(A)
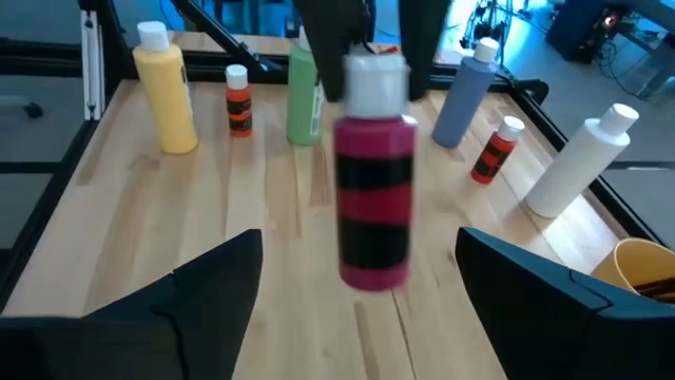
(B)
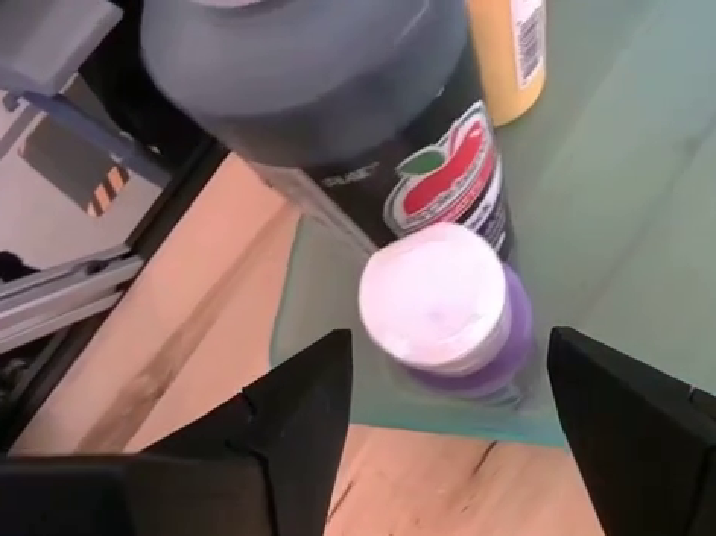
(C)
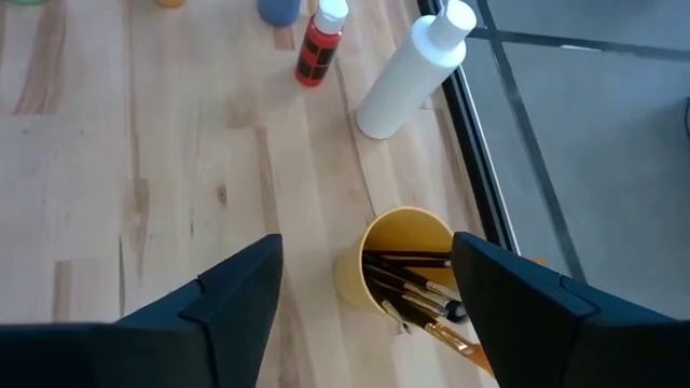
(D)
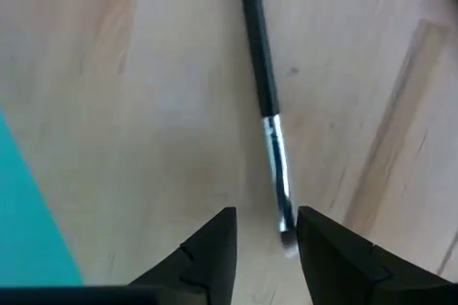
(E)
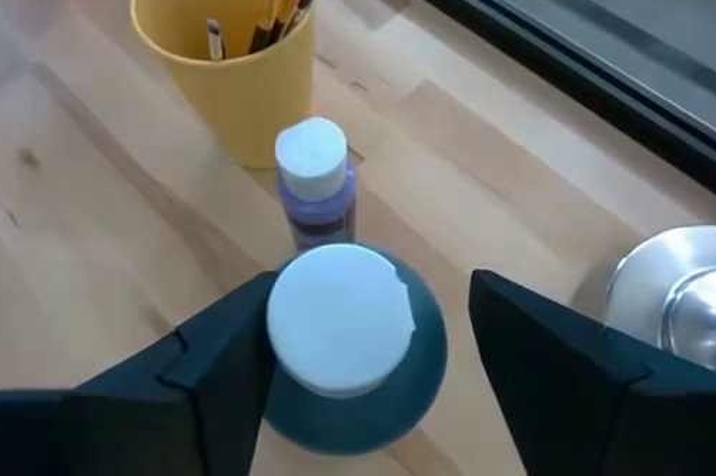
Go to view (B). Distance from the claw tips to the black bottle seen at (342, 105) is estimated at 6.3 cm.
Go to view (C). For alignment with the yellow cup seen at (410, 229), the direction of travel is right.
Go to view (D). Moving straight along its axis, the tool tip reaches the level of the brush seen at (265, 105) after 0.7 cm.
